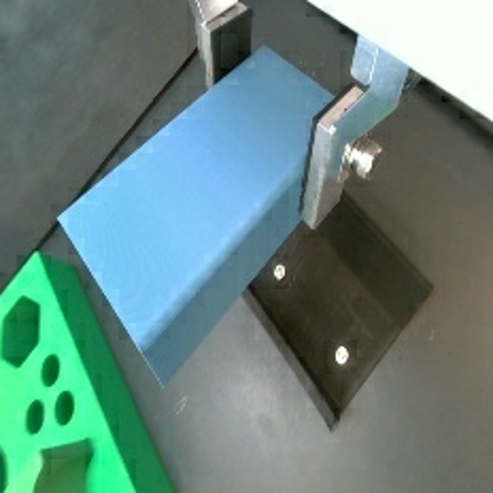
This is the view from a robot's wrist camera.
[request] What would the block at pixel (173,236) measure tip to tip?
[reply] Approximately 10.9 cm.
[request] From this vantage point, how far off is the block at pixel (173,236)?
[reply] Approximately 11.5 cm.
